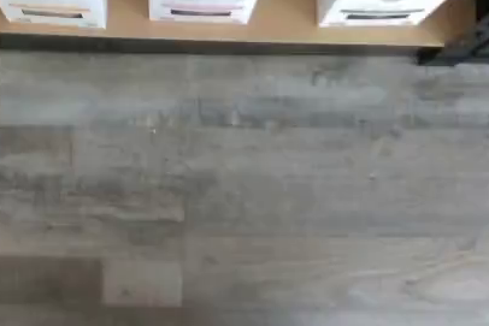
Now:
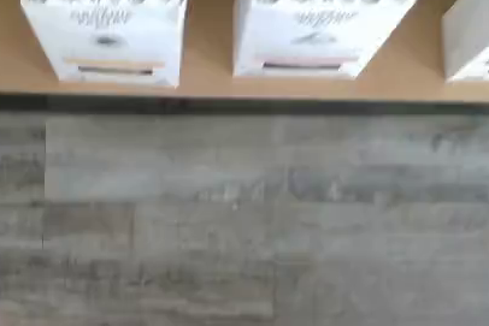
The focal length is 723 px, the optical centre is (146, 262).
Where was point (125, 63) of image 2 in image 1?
[59, 8]
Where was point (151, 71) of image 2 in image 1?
[81, 15]
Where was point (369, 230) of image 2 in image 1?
[261, 150]
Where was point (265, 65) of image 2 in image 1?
[172, 12]
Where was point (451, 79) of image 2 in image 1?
[320, 26]
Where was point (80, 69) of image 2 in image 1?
[23, 12]
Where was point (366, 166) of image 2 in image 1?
[260, 98]
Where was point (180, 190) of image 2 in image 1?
[110, 117]
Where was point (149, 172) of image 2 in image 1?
[85, 102]
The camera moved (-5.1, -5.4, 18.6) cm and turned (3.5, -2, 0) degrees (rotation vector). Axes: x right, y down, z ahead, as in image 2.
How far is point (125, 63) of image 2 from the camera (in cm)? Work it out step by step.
Same point in image 1: (59, 8)
Lens distortion: small
Corrected for the turn = (59, 8) rotated by (-3.5, 2, 0) degrees = (86, 57)
Parallax in x = 86 - 125 = -39 px
Pixels from centre = 86 - 146 = -60 px
Depth = (focal length * move right - pixels from centre * move ahead) / parallax = (723 * (-5.1) - (-60) * 18.6) / (-39) = (-3687.3 - (-1116)) / (-39) = -2571.3 / (-39) = 65.9 cm
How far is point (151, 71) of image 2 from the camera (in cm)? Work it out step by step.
Same point in image 1: (81, 15)
Lens distortion: small
Corrected for the turn = (81, 15) rotated by (-3.5, 2, 0) degrees = (107, 64)
Parallax in x = 107 - 151 = -44 px
Pixels from centre = 107 - 146 = -39 px
Depth = (focal length * move right - pixels from centre * move ahead) / parallax = (723 * (-5.1) - (-39) * 18.6) / (-44) = (-3687.3 - (-725.4)) / (-44) = -2961.9 / (-44) = 67.3 cm
